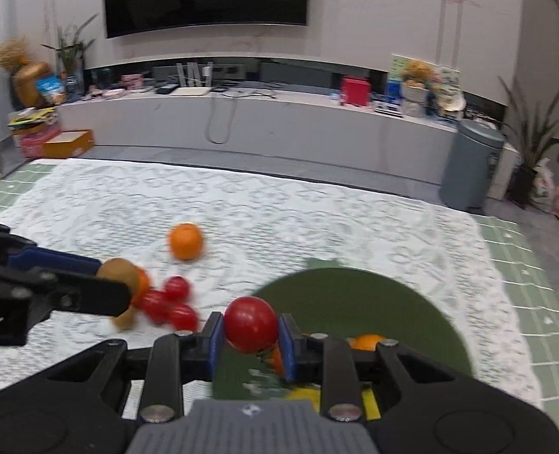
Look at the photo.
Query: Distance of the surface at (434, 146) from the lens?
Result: 142cm
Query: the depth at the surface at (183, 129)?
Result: 163cm
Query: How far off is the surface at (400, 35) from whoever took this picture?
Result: 136cm
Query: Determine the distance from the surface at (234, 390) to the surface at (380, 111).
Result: 151cm
